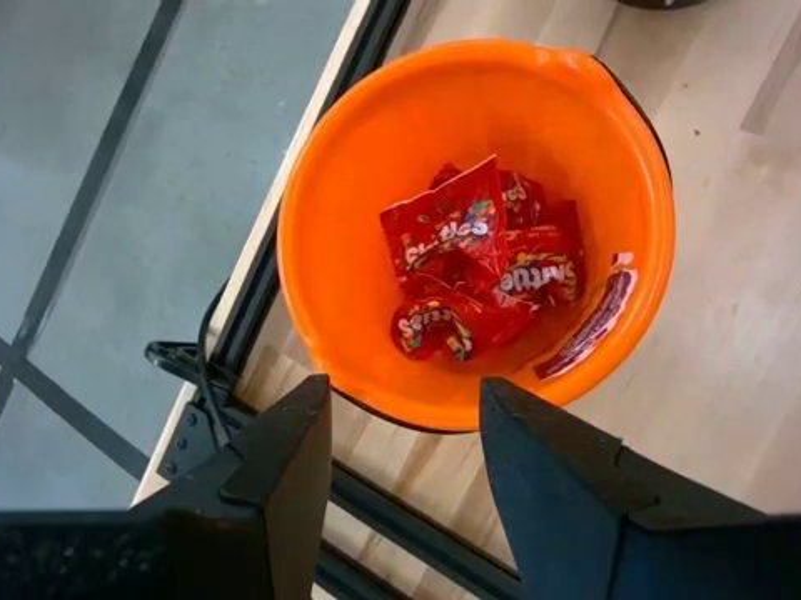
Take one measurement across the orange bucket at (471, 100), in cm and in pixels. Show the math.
Real size ≈ 16.7 cm
Opposite edges: (283, 288), (669, 176)
Size in the image = sqrt((669 - 283)^2 + (288 - 176)^2) = 402 px
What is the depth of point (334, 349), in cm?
24.7
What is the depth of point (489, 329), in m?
0.290
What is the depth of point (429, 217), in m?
0.308
